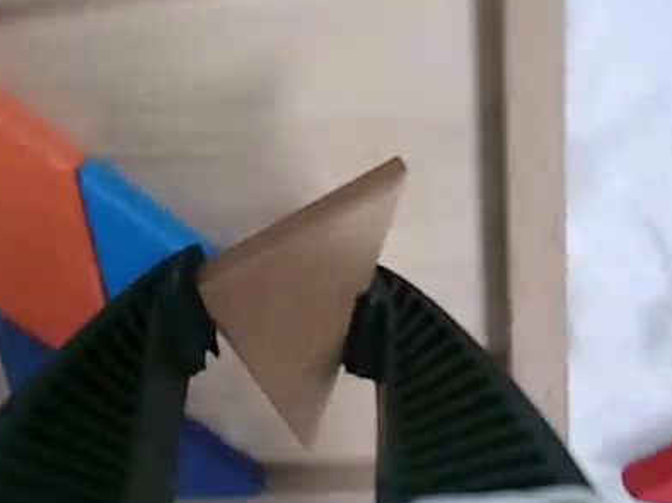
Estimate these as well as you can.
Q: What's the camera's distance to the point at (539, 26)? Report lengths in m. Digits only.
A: 0.129
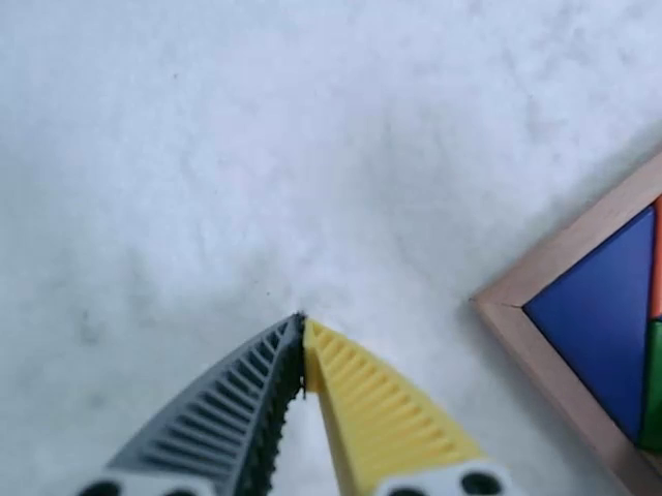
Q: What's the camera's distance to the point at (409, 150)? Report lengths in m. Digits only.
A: 0.150
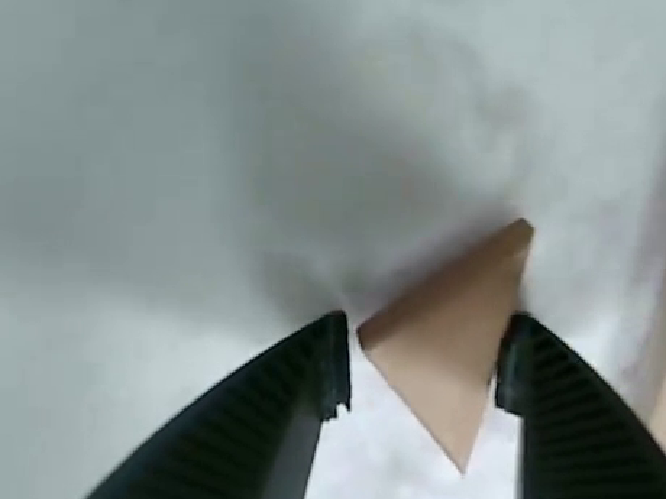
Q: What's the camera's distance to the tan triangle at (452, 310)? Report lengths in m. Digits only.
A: 0.120
